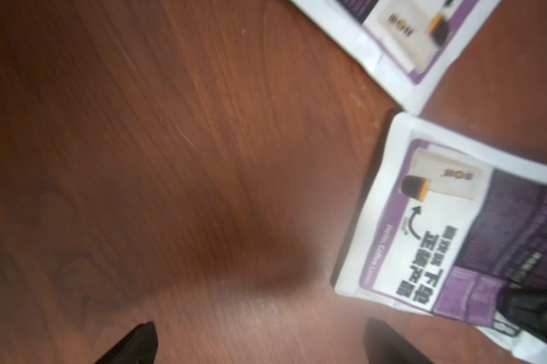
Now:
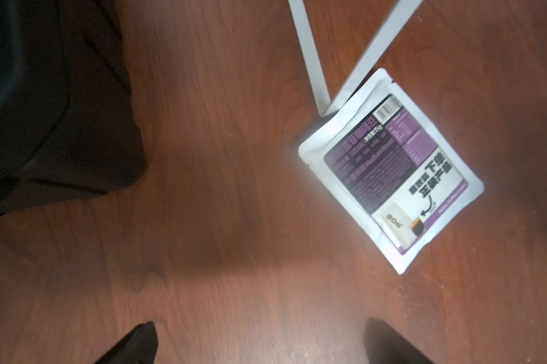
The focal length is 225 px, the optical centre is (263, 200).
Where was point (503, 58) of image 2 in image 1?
out of view
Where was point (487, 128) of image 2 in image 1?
out of view
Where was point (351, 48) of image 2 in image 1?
out of view
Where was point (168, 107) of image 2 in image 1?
out of view
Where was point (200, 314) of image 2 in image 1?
[137, 237]
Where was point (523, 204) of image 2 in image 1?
out of view
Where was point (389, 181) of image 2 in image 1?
out of view
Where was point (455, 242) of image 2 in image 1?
[492, 59]
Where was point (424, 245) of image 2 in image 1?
[445, 72]
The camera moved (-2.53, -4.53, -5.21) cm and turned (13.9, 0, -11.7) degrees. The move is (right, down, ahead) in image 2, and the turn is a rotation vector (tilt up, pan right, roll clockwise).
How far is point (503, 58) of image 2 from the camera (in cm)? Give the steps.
Same point in image 1: out of view, so can't triangulate
Estimated depth ≈ 20.1 cm
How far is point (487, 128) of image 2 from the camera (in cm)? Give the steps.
Same point in image 1: out of view, so can't triangulate
Estimated depth ≈ 19.3 cm
